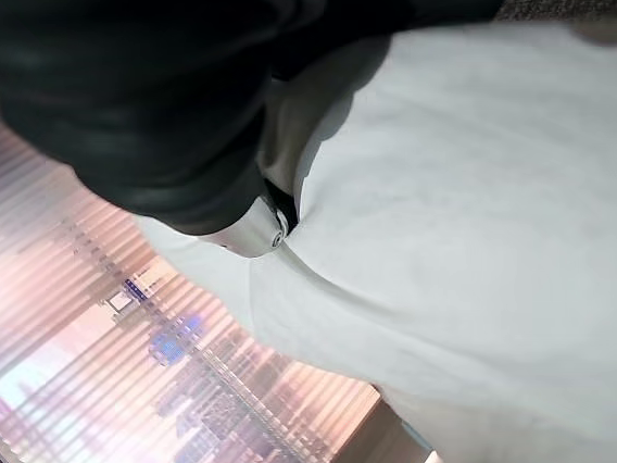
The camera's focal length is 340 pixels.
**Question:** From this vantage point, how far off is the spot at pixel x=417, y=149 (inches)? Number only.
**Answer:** 3.7

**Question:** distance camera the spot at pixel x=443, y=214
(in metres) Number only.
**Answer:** 0.093

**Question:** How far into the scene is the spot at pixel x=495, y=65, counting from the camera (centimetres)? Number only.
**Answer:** 9.2

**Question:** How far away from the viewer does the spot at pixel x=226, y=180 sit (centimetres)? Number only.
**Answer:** 7.2

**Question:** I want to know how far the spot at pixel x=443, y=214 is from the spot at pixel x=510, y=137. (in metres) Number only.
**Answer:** 0.024

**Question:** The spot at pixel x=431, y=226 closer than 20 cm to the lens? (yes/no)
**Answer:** Yes.

